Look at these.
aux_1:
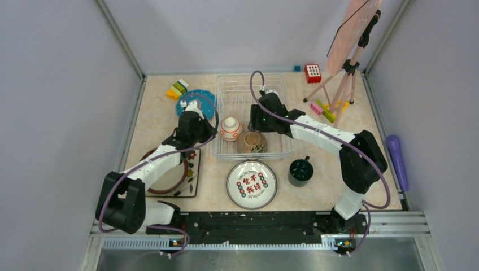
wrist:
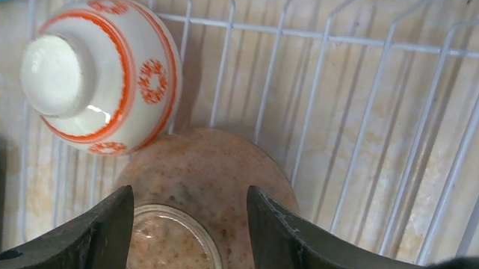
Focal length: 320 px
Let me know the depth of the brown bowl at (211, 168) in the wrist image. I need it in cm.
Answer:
Around 17.4 cm.
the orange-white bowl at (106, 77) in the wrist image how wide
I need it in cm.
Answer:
Around 9.8 cm.
